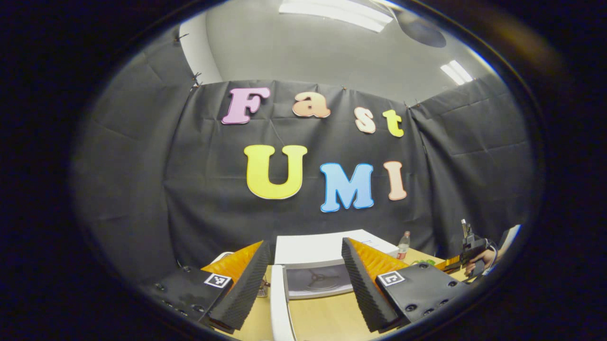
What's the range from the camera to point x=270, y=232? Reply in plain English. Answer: The z-distance from the camera to point x=270, y=232 is 74 cm.
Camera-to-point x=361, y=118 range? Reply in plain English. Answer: From where the picture was taken, point x=361, y=118 is about 99 cm away.
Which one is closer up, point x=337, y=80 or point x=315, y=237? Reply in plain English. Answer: Depth-wise, of point x=337, y=80 and point x=315, y=237, the nearer is point x=315, y=237.
